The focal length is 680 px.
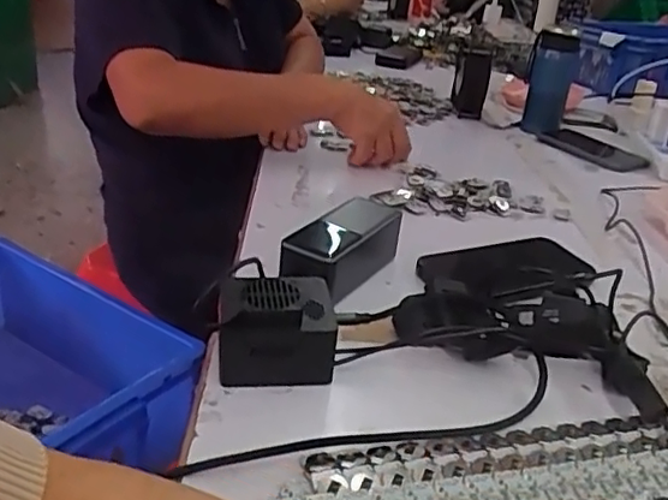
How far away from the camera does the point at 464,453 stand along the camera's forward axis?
39.6cm

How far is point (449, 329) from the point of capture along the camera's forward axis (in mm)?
478

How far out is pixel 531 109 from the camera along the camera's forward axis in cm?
126.5

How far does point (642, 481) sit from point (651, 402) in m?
0.07

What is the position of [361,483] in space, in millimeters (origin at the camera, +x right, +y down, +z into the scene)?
(15, 127, 366)

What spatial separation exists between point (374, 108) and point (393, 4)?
6.186ft

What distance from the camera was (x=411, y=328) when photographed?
0.50m

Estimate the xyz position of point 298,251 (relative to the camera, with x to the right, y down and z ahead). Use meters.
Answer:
(-0.029, 0.001, 0.553)

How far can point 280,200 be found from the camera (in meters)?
0.77

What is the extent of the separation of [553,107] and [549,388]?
863 millimetres

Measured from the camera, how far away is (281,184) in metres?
0.80

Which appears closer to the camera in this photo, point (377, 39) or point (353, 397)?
point (353, 397)

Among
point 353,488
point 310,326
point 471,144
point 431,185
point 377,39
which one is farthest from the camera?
point 377,39

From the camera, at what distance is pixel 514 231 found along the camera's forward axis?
0.72 metres

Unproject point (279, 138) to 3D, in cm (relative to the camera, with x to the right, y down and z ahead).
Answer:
(-7.3, -14.9, 90.5)

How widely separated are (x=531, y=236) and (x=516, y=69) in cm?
109.5

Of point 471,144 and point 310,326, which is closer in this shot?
point 310,326

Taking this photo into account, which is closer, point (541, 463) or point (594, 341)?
point (541, 463)

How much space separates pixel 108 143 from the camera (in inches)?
41.41

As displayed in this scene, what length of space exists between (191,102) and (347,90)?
0.632 ft

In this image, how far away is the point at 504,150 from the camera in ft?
3.44

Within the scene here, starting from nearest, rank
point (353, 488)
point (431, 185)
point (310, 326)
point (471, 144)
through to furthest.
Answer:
point (353, 488), point (310, 326), point (431, 185), point (471, 144)

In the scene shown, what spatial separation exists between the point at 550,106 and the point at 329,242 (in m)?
0.79
